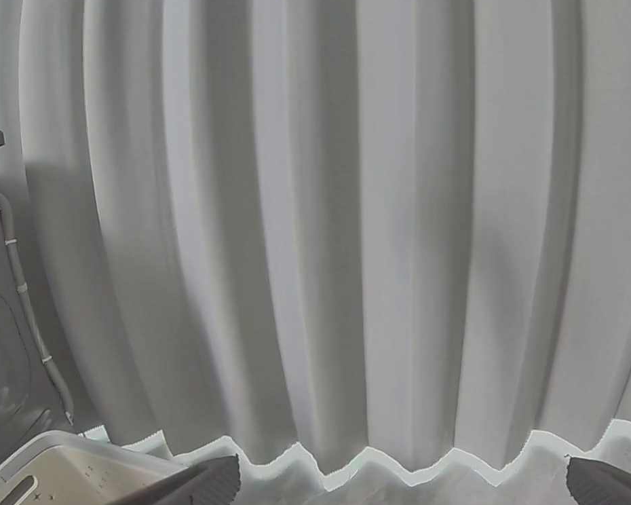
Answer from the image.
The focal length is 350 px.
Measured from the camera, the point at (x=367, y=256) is 65.3 centimeters away.
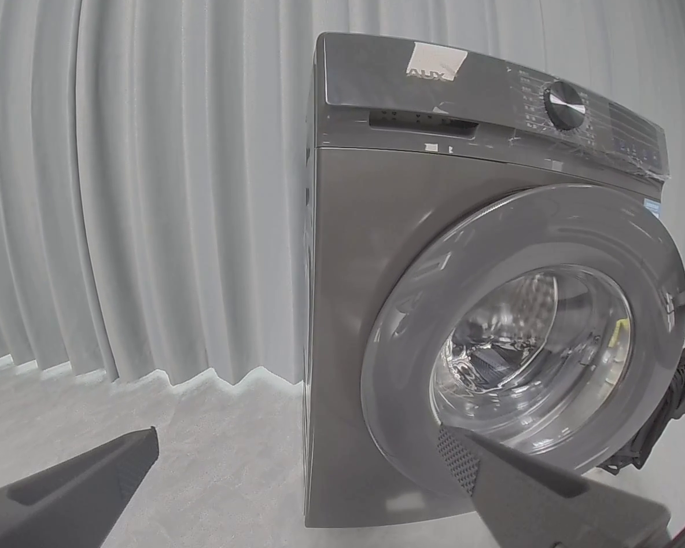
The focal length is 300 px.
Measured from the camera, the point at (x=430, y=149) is 30.4 centimeters away.
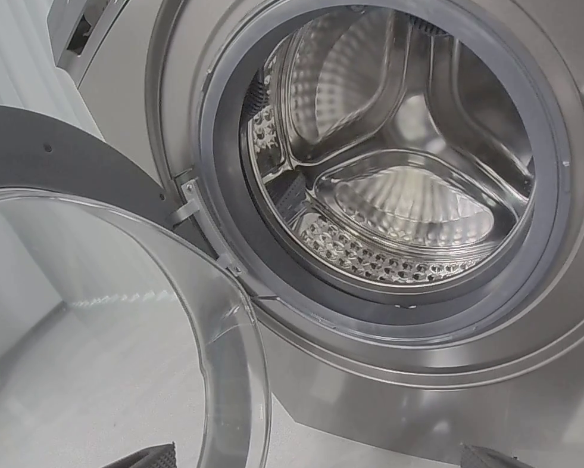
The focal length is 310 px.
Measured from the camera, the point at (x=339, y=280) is 36.7 centimeters away.
